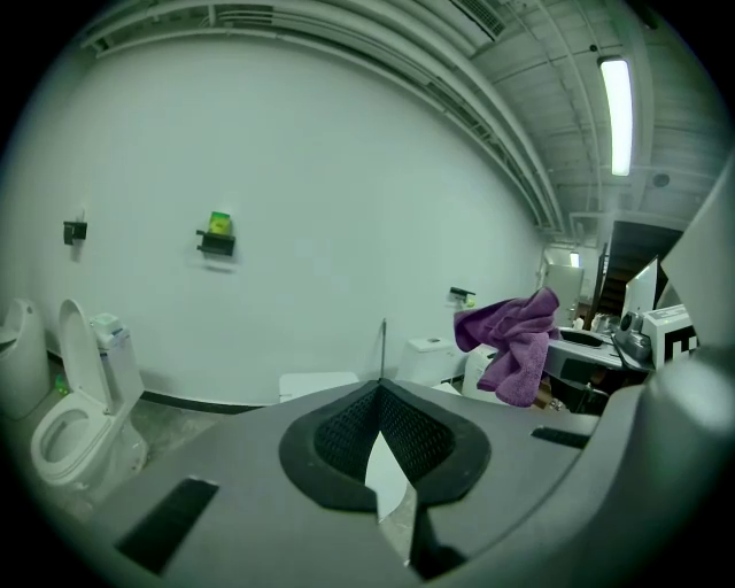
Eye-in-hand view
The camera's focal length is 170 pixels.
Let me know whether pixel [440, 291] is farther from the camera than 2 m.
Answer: No.
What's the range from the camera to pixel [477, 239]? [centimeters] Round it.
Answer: Close to 151 cm.
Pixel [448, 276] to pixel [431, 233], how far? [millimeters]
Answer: About 412 mm apart.
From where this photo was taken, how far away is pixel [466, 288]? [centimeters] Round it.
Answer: The depth is 159 cm.
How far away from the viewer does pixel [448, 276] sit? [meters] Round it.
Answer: 1.42 m.
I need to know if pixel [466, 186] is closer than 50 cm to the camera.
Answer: No.
